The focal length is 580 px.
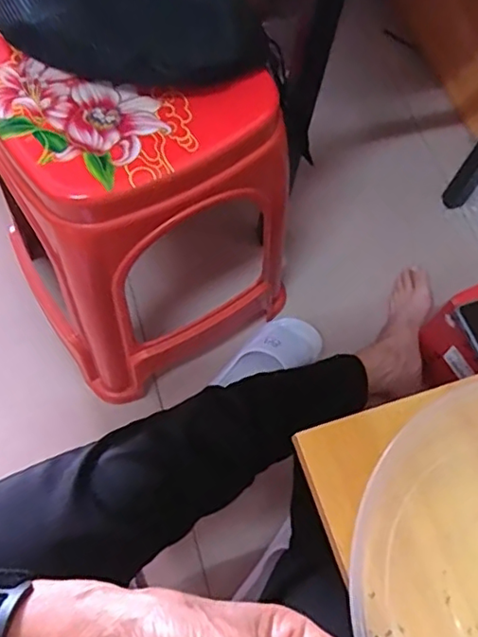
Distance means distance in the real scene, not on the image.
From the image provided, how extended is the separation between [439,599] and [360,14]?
3.974ft

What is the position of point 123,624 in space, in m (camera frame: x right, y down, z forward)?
(-0.047, 0.124, 0.237)

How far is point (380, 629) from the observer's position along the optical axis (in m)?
0.32

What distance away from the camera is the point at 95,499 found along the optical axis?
503 millimetres

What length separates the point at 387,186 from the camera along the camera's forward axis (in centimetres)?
112.7

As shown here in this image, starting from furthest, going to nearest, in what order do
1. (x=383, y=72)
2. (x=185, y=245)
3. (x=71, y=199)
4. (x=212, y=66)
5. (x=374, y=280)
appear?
(x=383, y=72) → (x=374, y=280) → (x=185, y=245) → (x=212, y=66) → (x=71, y=199)

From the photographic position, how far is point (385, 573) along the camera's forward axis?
0.33 meters

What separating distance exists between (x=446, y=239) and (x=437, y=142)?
22.8 centimetres

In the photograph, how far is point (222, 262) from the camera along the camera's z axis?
0.98 meters

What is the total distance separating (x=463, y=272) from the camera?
1027mm

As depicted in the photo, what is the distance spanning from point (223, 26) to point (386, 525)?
48.9cm

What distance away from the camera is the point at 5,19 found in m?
0.56

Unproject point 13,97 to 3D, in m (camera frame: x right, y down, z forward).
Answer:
(-0.220, -0.216, 0.554)

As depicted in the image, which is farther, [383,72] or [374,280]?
[383,72]

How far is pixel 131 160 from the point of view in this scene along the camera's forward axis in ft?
1.73

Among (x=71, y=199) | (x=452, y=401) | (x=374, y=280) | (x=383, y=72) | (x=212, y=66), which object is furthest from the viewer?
(x=383, y=72)

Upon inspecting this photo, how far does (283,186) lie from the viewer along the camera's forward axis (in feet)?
2.27

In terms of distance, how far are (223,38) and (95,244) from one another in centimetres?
24.6

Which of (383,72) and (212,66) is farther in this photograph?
(383,72)

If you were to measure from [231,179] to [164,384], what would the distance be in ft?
1.51

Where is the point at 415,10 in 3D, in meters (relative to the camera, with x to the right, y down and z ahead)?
(0.342, -0.598, 1.109)

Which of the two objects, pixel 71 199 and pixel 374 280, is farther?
pixel 374 280

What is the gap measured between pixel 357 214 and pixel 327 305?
0.715 feet
